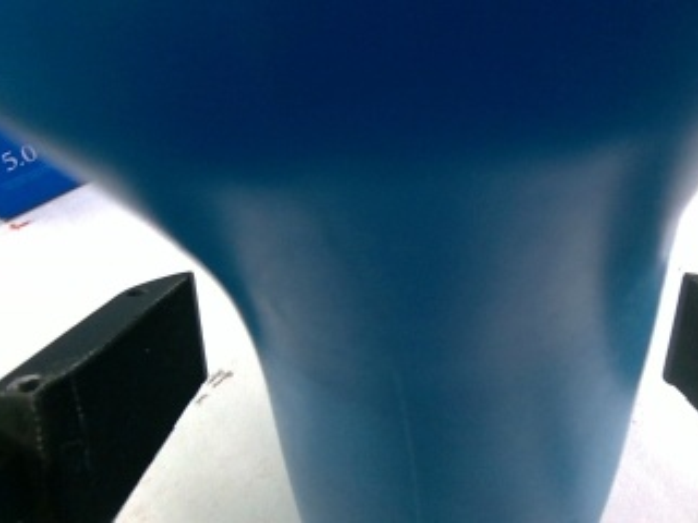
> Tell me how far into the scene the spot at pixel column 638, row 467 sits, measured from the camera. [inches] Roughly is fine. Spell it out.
five inches
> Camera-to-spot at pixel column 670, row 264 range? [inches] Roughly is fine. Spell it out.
seven inches
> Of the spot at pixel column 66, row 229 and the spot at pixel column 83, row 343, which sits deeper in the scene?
the spot at pixel column 66, row 229
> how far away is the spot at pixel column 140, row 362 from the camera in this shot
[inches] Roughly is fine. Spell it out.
three inches
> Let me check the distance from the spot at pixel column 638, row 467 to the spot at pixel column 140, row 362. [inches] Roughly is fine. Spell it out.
five inches
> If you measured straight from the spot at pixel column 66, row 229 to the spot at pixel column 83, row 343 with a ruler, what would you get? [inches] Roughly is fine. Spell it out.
nine inches
